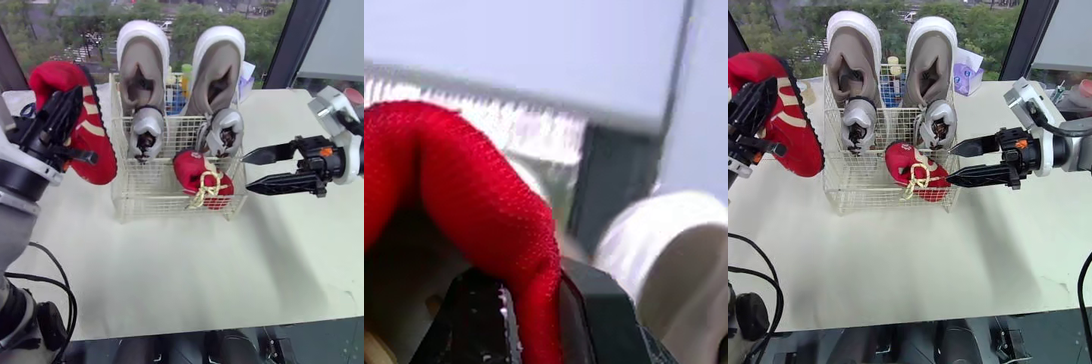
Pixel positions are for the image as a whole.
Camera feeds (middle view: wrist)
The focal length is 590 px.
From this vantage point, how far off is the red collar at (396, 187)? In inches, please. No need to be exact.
3 inches
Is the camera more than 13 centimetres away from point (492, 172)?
no
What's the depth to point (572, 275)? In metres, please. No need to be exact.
0.08 metres
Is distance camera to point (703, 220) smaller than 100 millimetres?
no
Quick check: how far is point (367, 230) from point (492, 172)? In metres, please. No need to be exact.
0.02 metres
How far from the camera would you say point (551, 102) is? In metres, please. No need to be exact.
1.10 metres
